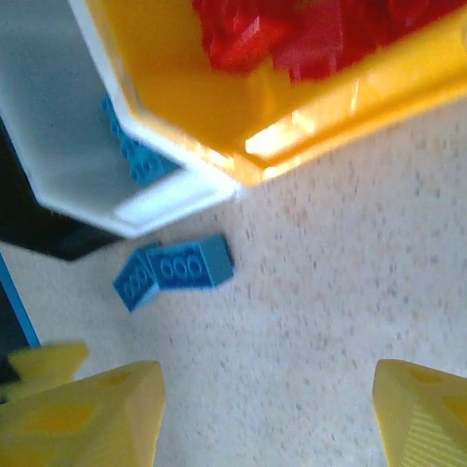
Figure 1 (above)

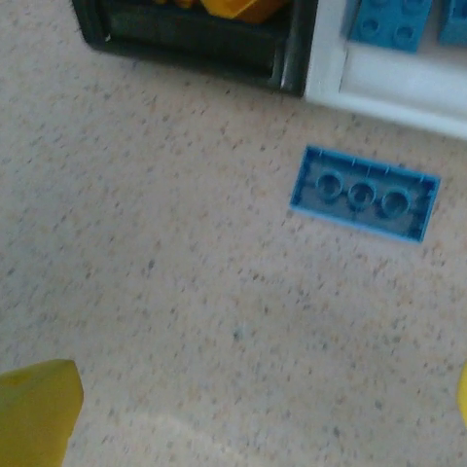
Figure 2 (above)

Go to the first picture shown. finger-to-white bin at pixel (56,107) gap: 225 millimeters.
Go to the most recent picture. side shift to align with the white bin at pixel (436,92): Right: 70 millimeters.
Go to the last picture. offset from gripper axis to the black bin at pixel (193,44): Left: 35 millimeters; up: 75 millimeters.
